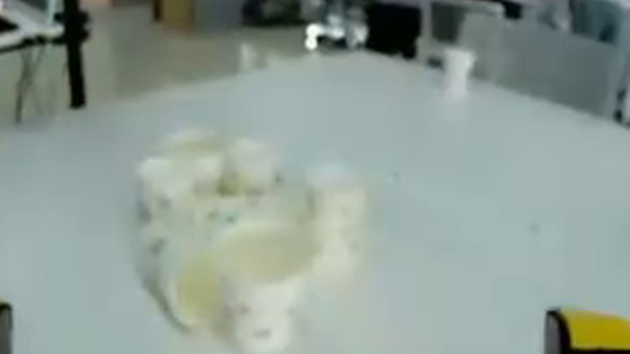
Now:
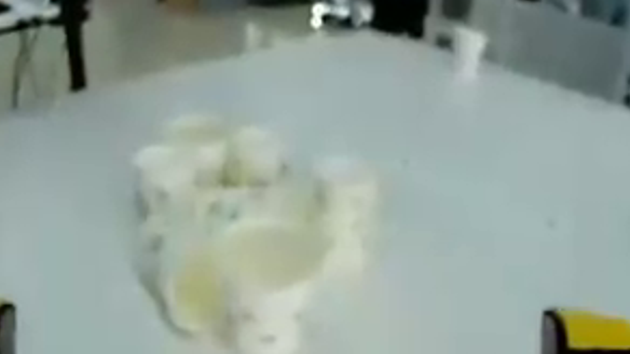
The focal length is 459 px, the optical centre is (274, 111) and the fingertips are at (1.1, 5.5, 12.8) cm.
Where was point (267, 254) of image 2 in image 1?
[263, 253]
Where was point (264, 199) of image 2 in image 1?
[259, 206]
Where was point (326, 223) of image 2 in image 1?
[317, 228]
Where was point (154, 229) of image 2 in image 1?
[155, 233]
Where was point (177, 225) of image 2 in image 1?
[178, 229]
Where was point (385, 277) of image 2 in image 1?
[377, 281]
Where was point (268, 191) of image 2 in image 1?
[263, 199]
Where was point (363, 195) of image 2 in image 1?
[352, 202]
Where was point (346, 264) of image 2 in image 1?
[335, 266]
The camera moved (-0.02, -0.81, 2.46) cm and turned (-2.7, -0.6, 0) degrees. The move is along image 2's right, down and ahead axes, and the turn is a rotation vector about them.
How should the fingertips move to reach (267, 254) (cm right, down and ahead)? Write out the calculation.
Same point in image 1: (263, 253)
Lens distortion: small
With the camera's turn undone = (263, 253) rotated by (2.7, 0.6, 0) degrees = (268, 230)
Parallax in y = 230 - 254 = -24 px
Pixels from centre = 230 - 111 = 119 px
Depth = (focal length × move down - pixels from centre × move ahead) / parallax = (459 × (-0.81) - 119 × 2.46) / (-24) = (-371.79 - 292.74) / (-24) = -664.53 / (-24) = 27.7 cm
Right of the camera ≈ -0.4 cm
Down from the camera ≈ 9.0 cm
Offset = (right, down, depth) - fingertips = (-0.4, 9.0, 27.7) - (1.1, 5.5, 12.8) = (-1.5, 3.5, 14.9) cm
Between the fingers? no
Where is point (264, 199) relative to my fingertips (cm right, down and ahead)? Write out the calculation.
Same point in image 1: (259, 206)
Lens distortion: small
With the camera's turn undone = (259, 206) rotated by (2.7, 0.6, 0) degrees = (264, 184)
Parallax in y = 184 - 199 = -15 px
Pixels from centre = 184 - 111 = 73 px
Depth = (focal length × move down - pixels from centre × move ahead) / parallax = (459 × (-0.81) - 73 × 2.46) / (-15) = (-371.79 - 179.58) / (-15) = -551.37 / (-15) = 36.8 cm
Right of the camera = (x - centre x) × depth / focal length = (264 - 274) × 36.8 / 459 = -0.8 cm
Down from the camera = (y - centre y) × depth / focal length = (199 - 111) × 36.8 / 459 = 7.1 cm
Offset = (right, down, depth) - fingertips = (-0.8, 7.1, 36.8) - (1.1, 5.5, 12.8) = (-1.9, 1.6, 24.0) cm
Between the fingers? no
